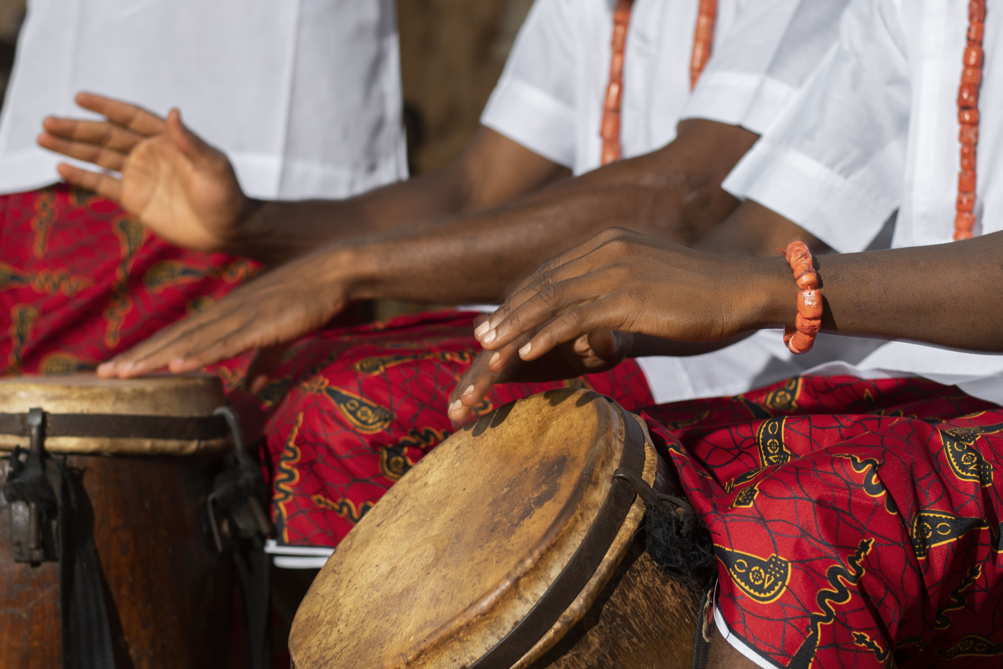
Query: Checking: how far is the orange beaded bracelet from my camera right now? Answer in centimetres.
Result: Around 81.7 centimeters.
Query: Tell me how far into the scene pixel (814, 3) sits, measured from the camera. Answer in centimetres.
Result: It's about 112.5 centimeters away.
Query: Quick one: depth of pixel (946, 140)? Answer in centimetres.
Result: Roughly 101.0 centimeters from the viewpoint.
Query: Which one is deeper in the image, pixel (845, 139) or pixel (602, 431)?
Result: Pixel (845, 139), by depth.
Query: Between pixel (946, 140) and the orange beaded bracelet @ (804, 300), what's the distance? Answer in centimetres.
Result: That's roughly 28.0 centimeters.
